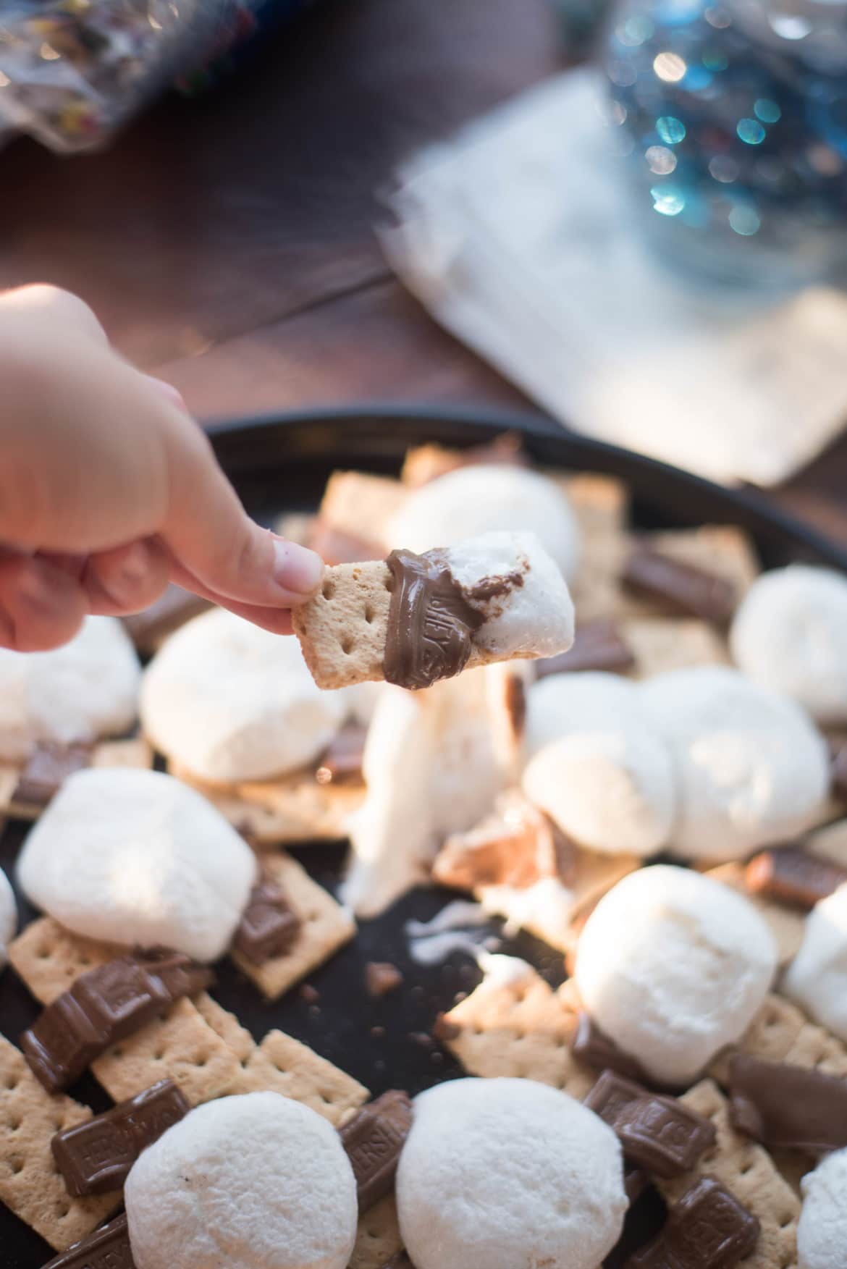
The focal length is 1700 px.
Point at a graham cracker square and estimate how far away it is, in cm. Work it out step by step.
Pixel: (517, 1033)
Endpoints: (454, 1007), (596, 1073)
Apparent size = √((596 - 454)² + (1073 - 1007)²) = 157 px
Real size ≈ 2.8 cm
Distance from the camera = focal length · real size / apparent size = 1700 · 2.8 / 157 = 30.3 cm
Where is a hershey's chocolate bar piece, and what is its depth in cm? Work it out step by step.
Pixel: (107, 1012)
Endpoints: (30, 1063), (188, 958)
Apparent size = √((188 - 30)² + (1063 - 958)²) = 190 px
Real size ≈ 3.3 cm
Distance from the camera = focal length · real size / apparent size = 1700 · 3.3 / 190 = 29.5 cm
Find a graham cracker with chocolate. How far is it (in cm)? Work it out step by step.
Pixel: (282, 807)
Endpoints: (168, 769), (351, 812)
Apparent size = √((351 - 168)² + (812 - 769)²) = 188 px
Real size ≈ 3.7 cm
Distance from the camera = focal length · real size / apparent size = 1700 · 3.7 / 188 = 33.5 cm
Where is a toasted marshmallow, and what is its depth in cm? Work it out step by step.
Pixel: (137, 863)
Endpoints: (33, 830), (249, 896)
Apparent size = √((249 - 33)² + (896 - 830)²) = 226 px
Real size ≈ 4.1 cm
Distance from the camera = focal length · real size / apparent size = 1700 · 4.1 / 226 = 30.8 cm
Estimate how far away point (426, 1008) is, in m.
0.312
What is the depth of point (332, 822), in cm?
33.1
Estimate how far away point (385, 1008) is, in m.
0.312
